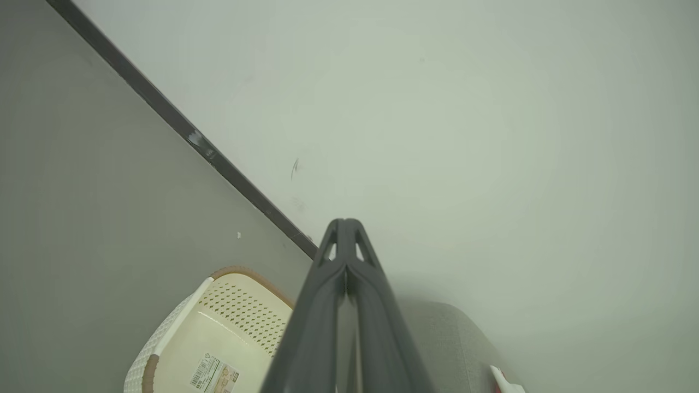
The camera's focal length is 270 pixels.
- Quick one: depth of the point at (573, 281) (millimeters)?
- 717 mm
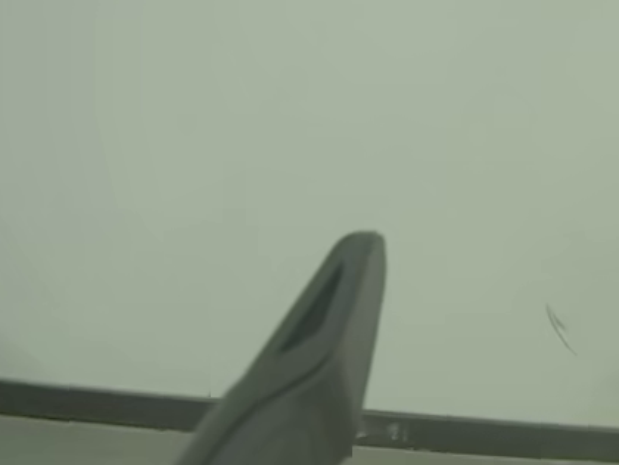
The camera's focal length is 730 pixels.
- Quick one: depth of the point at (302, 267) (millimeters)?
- 713 mm
